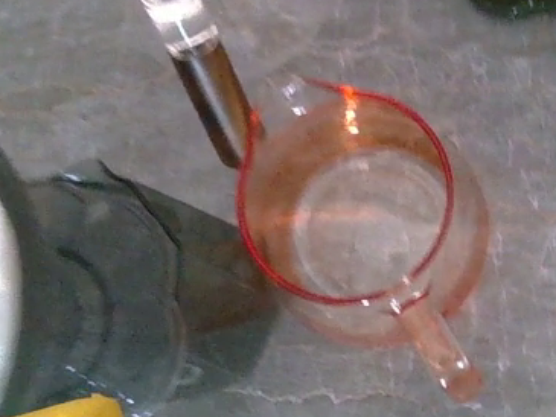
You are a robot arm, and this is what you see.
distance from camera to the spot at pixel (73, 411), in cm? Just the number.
8.8
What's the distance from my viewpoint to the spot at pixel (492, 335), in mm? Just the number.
256
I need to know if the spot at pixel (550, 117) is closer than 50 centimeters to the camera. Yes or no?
Yes.
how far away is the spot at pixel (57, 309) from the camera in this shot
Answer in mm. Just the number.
133
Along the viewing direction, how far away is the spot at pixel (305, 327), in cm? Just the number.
28.2
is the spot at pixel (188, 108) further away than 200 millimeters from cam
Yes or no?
Yes.
